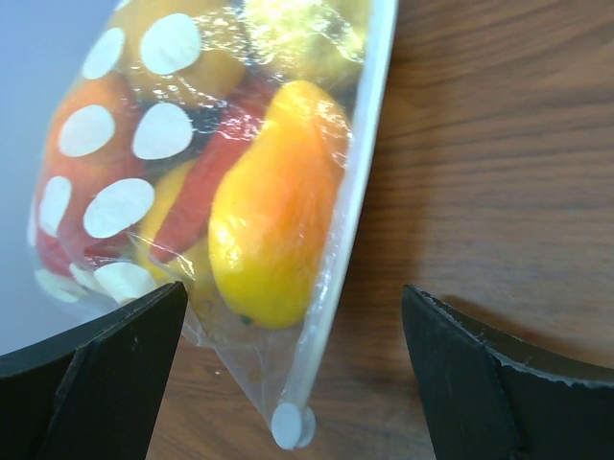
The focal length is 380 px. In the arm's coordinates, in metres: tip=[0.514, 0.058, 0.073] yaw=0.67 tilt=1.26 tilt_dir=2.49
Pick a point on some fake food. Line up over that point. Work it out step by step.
Fake food: pixel (273, 220)
Where the gripper would land: (292, 294)
Error right in the picture ≈ 0.003 m
Error up in the picture ≈ 0.026 m
Picture right, in the arm's axes = (cos(yaw), sin(yaw)) = (cos(0.67), sin(0.67)) = (0.784, 0.621)
Picture up, in the arm's axes = (-sin(yaw), cos(yaw)) = (-0.621, 0.784)
Move = error right × picture right + error up × picture up = 0.003 × (0.784, 0.621) + 0.026 × (-0.621, 0.784) = (-0.014, 0.022) m
New position = tip + move = (0.514, 0.058) + (-0.014, 0.022) = (0.500, 0.080) m
Distance to move = √((-0.014)² + 0.022²) = 0.026 m
Lined up to begin with (within 0.02 m)? 0.026 ≥ 0.02, so no
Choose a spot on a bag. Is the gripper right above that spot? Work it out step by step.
Bag: pixel (192, 172)
Where the gripper would land: (292, 294)
Error right in the picture ≈ -0.031 m
Error up in the picture ≈ 0.051 m
Picture right, in the arm's axes = (cos(yaw), sin(yaw)) = (cos(0.67), sin(0.67)) = (0.784, 0.621)
Picture up, in the arm's axes = (-sin(yaw), cos(yaw)) = (-0.621, 0.784)
Move = error right × picture right + error up × picture up = -0.031 × (0.784, 0.621) + 0.051 × (-0.621, 0.784) = (-0.056, 0.021) m
New position = tip + move = (0.514, 0.058) + (-0.056, 0.021) = (0.458, 0.079) m
Distance to move = √((-0.056)² + 0.021²) = 0.060 m
Lined up (within 0.02 m)? 0.060 ≥ 0.02, so no
